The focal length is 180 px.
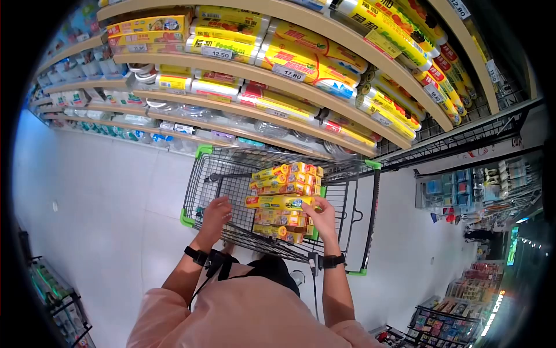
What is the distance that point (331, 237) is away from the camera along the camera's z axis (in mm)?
464

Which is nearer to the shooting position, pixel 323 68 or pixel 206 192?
pixel 323 68

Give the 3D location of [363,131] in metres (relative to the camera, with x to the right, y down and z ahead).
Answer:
(0.357, -0.233, 0.739)

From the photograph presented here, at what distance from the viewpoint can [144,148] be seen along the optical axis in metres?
1.171

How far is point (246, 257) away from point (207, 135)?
1.015 meters

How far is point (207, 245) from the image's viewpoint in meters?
0.410

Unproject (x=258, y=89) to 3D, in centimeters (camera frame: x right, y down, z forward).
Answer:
(-9.8, -33.9, 58.7)

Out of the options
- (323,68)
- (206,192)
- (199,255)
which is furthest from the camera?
(206,192)

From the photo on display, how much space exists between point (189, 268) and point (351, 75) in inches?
27.40

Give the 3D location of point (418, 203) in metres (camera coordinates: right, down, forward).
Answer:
(1.921, 0.304, 2.067)

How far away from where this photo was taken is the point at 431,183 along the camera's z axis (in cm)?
184.4

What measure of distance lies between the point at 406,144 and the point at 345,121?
0.959ft

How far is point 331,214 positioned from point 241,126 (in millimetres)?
629

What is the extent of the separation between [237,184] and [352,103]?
0.760 meters

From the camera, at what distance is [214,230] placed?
1.413 ft

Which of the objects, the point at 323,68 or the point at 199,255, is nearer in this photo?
the point at 199,255

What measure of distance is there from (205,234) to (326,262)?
332mm

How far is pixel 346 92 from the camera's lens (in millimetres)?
459

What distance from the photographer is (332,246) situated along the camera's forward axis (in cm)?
45.5

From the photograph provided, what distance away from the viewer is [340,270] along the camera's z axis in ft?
1.396

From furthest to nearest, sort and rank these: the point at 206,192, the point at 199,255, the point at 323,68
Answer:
the point at 206,192, the point at 323,68, the point at 199,255

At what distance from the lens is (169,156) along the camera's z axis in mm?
1513
